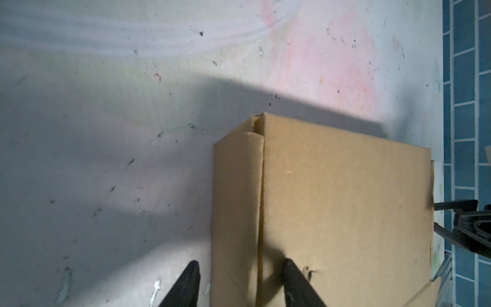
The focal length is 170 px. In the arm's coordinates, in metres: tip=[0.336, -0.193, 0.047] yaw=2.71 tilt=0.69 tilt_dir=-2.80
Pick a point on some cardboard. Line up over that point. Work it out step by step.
Cardboard: pixel (323, 197)
Spot straight below the gripper: (237, 267)
Offset right in the image: about 0.058 m
Offset up in the image: about 0.032 m
Image right, in the arm's axes = (cos(yaw), sin(yaw)) = (cos(2.71), sin(2.71)) = (-0.908, 0.418)
Image up, in the arm's axes = (-sin(yaw), cos(yaw)) = (-0.418, -0.908)
Move = offset right * image right + offset up * image up = 0.058 * (-0.908, 0.418) + 0.032 * (-0.418, -0.908) = (-0.066, -0.005) m
Target = tip + move = (0.336, -0.193) + (-0.066, -0.005) = (0.270, -0.198) m
Distance to move = sqrt((-0.066)^2 + (-0.005)^2) = 0.066 m
Lined up before moving (within 0.02 m)? 0.066 >= 0.02, so no
